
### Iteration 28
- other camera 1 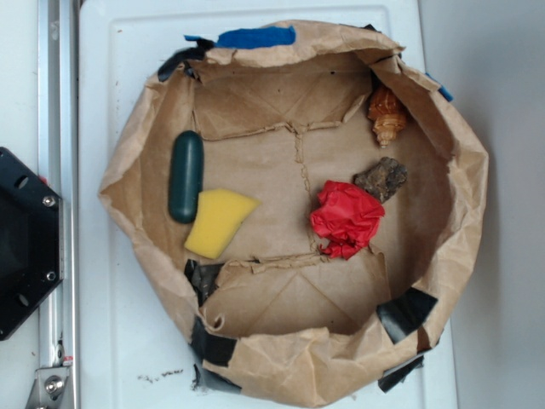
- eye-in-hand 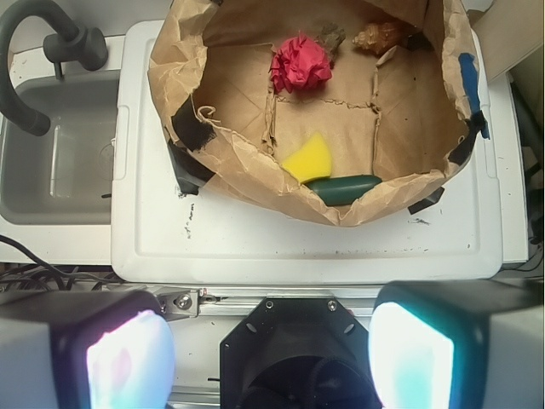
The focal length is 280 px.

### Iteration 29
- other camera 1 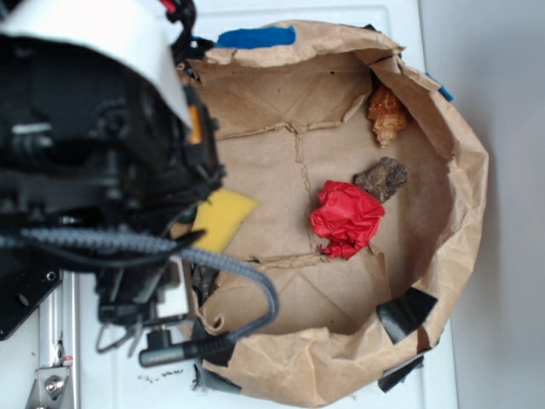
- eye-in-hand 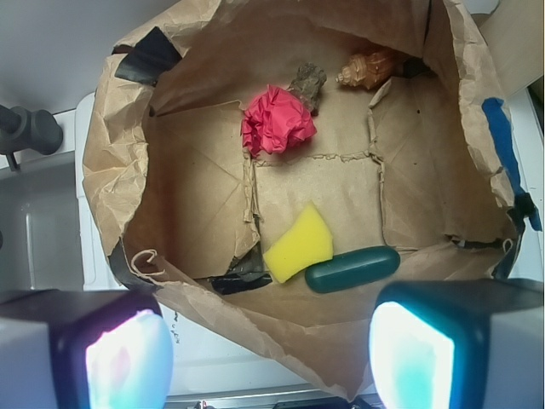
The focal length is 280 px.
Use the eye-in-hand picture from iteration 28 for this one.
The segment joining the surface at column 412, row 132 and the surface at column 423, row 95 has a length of 4.3 centimetres.
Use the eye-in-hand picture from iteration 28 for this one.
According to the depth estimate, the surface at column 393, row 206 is 16.6 centimetres from the camera.
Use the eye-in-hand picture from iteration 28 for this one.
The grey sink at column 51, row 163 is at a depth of 37.9 centimetres.
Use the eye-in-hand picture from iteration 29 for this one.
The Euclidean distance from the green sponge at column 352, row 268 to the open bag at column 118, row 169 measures 17.5 centimetres.
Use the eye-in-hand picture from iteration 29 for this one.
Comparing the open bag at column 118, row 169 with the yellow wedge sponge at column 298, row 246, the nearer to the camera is the open bag.
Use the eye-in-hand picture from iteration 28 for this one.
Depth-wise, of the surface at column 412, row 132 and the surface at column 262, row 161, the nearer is the surface at column 262, row 161.
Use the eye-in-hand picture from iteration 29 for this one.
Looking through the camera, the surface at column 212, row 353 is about 23.9 centimetres away.
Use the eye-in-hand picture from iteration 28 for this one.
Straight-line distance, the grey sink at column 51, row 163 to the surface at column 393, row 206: 43.4 centimetres.
